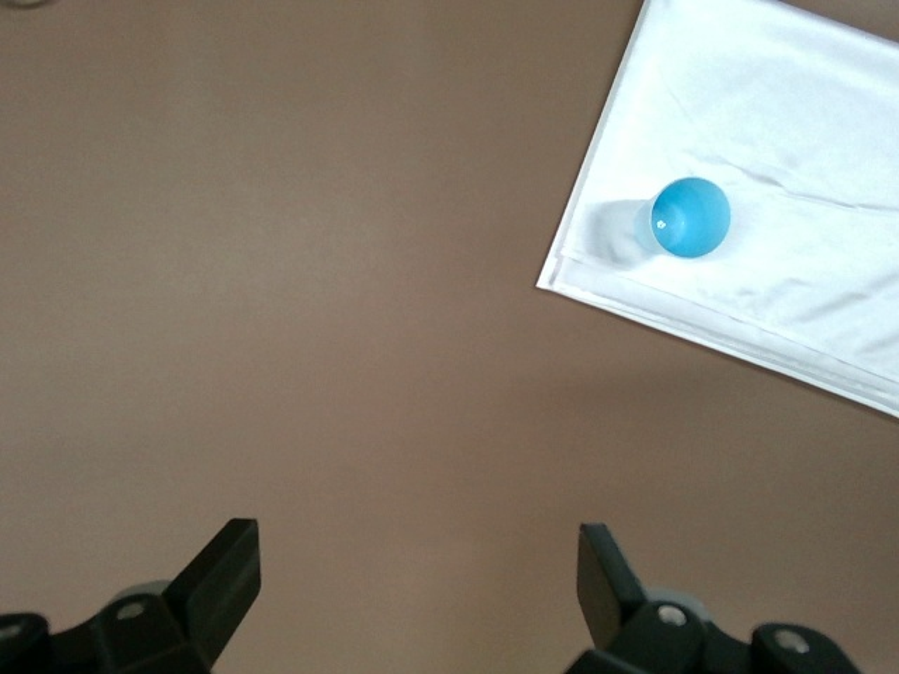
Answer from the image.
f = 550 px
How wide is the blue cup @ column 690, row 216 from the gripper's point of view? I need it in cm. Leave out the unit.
7.2
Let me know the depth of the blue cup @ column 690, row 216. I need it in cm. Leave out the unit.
54.1
